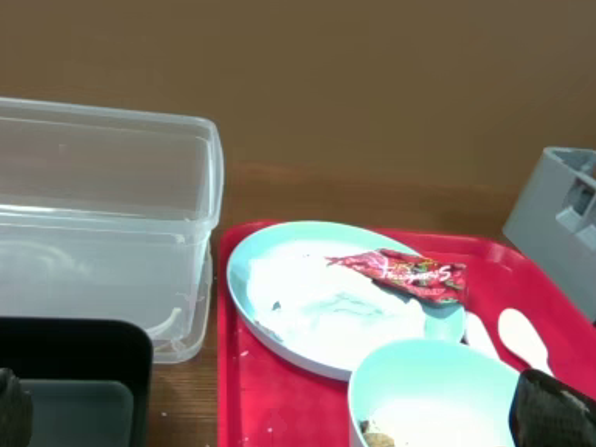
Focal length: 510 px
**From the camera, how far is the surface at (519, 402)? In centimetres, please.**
about 9.6 centimetres

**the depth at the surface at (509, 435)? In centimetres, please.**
about 29.5 centimetres

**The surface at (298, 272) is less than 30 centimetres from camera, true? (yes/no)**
no

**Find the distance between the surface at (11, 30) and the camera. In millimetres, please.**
about 506 millimetres

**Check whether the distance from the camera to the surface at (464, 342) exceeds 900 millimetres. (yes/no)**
no

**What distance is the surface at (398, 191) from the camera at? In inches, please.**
about 24.5 inches

